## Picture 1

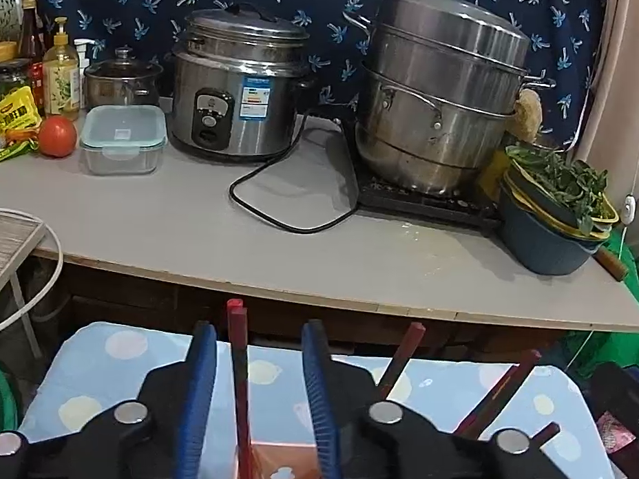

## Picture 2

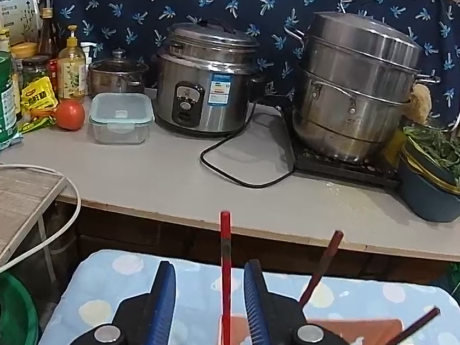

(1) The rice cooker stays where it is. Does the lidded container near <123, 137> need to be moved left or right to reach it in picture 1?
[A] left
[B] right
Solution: B
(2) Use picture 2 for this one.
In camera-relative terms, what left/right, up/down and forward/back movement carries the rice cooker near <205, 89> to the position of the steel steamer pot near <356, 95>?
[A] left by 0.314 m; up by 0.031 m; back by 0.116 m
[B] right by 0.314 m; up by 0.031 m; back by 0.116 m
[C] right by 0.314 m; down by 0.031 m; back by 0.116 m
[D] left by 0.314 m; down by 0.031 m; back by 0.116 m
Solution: C
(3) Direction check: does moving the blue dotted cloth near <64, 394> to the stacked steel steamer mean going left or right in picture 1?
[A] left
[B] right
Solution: B
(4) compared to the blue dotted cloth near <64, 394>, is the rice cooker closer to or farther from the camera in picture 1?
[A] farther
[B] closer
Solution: A
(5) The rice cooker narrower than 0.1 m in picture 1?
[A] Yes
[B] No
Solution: B
